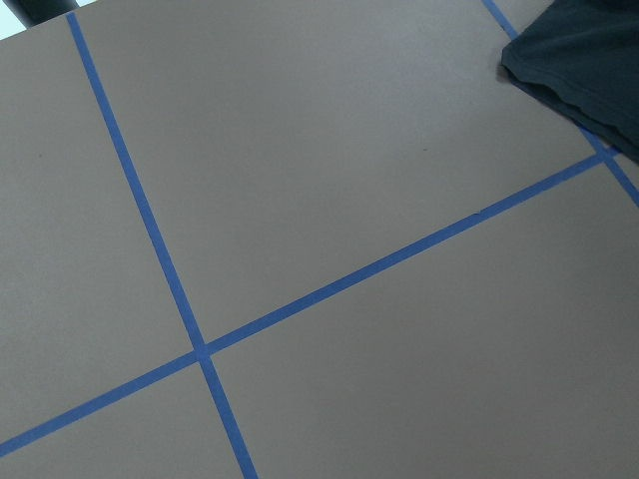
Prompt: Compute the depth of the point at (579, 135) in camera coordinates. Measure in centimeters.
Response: The point at (579, 135) sits about 43.6 cm away.

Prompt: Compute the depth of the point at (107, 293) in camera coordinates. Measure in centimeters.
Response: The point at (107, 293) sits about 40.6 cm away.

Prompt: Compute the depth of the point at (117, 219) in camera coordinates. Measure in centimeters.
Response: The point at (117, 219) sits about 42.6 cm away.

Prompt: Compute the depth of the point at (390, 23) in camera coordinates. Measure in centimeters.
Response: The point at (390, 23) sits about 48.1 cm away.

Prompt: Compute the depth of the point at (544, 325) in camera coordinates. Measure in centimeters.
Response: The point at (544, 325) sits about 38.4 cm away.

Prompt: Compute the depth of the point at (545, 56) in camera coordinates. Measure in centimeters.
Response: The point at (545, 56) sits about 45.7 cm away.

